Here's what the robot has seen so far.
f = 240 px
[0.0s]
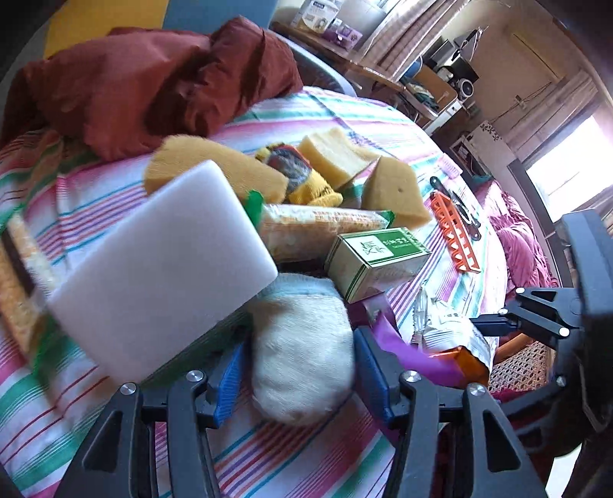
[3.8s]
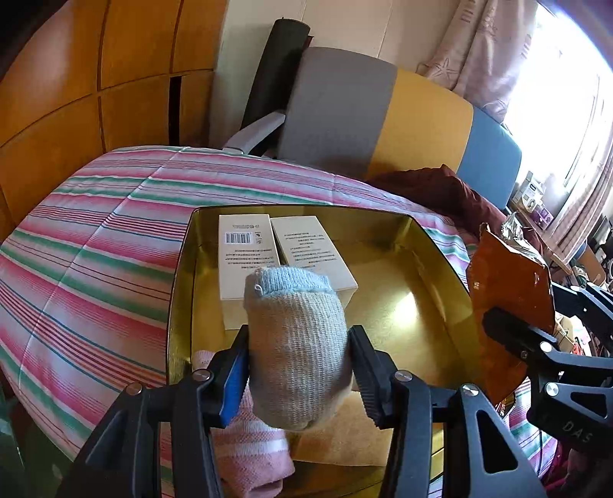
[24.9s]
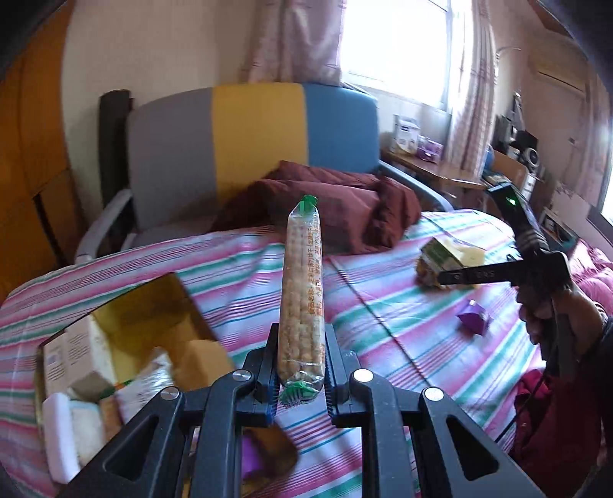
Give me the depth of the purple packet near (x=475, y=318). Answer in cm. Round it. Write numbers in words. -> Twenty-eight centimetres
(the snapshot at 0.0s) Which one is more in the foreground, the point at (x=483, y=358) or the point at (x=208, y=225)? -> The point at (x=208, y=225)
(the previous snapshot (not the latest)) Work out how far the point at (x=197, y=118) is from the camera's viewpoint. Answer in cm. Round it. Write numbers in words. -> Ninety centimetres
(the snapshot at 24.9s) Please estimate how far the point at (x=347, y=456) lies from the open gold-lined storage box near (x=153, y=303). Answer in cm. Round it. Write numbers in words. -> Thirty centimetres
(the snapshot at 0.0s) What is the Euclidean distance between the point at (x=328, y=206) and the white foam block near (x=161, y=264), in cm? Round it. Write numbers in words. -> Eleven centimetres
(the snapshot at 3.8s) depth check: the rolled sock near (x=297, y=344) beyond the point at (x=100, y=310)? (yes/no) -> No
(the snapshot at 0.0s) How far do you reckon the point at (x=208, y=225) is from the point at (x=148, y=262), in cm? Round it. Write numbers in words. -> Three centimetres
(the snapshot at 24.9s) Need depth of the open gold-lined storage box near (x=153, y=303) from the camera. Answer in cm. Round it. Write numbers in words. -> Twenty-eight centimetres
